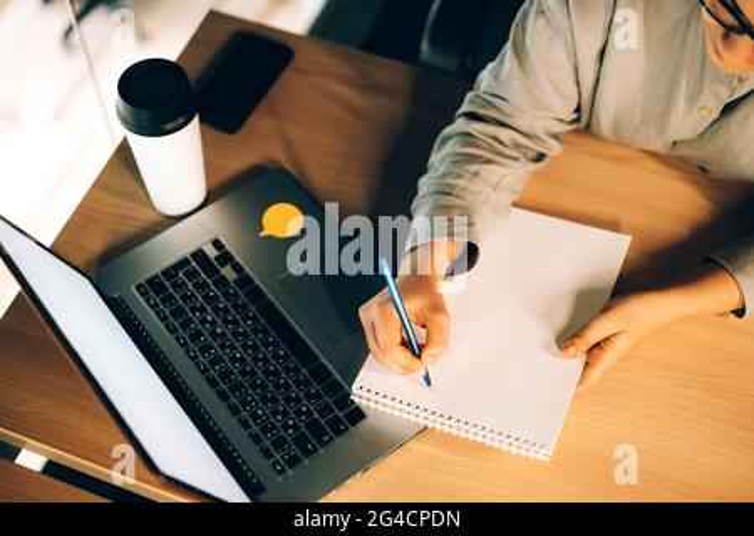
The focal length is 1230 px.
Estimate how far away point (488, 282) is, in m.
1.119
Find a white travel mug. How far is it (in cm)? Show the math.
Position in the image: (163, 133)
Edge pixels: (146, 61), (183, 213)
Size in the image = √((183 - 146)² + (213 - 61)²) = 156 px
Real size ≈ 13.7 cm
Depth = focal length × real size / size in the image = 1230 × 13.7 / 156 = 108.0 cm
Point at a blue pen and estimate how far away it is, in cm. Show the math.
Position in the image: (402, 314)
Edge pixels: (381, 257), (429, 386)
Size in the image = √((429 - 381)² + (386 - 257)²) = 138 px
Real size ≈ 11.4 cm
Depth = focal length × real size / size in the image = 1230 × 11.4 / 138 = 101.6 cm
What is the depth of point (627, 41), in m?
1.116
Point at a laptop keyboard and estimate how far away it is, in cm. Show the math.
Position in the image: (250, 355)
Edge pixels: (173, 263), (325, 444)
Size in the image = √((325 - 173)² + (444 - 263)²) = 236 px
Real size ≈ 20.8 cm
Depth = focal length × real size / size in the image = 1230 × 20.8 / 236 = 108.4 cm
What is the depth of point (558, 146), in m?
1.196
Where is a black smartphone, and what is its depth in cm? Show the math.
Position in the image: (240, 79)
Edge pixels: (206, 123), (270, 41)
Size in the image = √((270 - 206)² + (123 - 41)²) = 104 px
Real size ≈ 10.6 cm
Depth = focal length × real size / size in the image = 1230 × 10.6 / 104 = 125.4 cm
